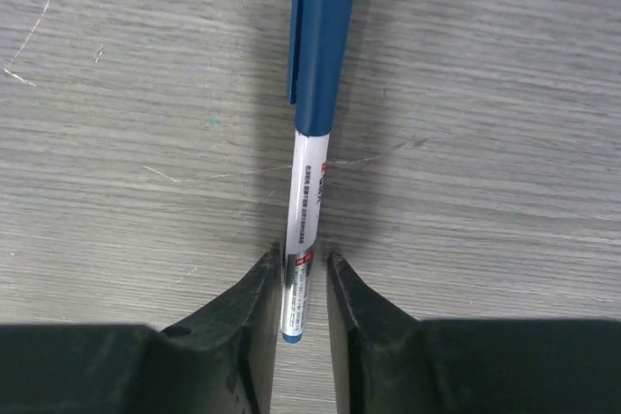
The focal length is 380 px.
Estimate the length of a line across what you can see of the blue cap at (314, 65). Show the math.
Real size ≈ 1.4 cm
Edge pixels: (288, 64), (341, 68)
Apparent size = √((341 - 288)² + (68 - 64)²) = 53 px
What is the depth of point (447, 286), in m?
0.157
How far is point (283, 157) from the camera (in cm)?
12.3
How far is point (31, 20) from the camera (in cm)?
10.0
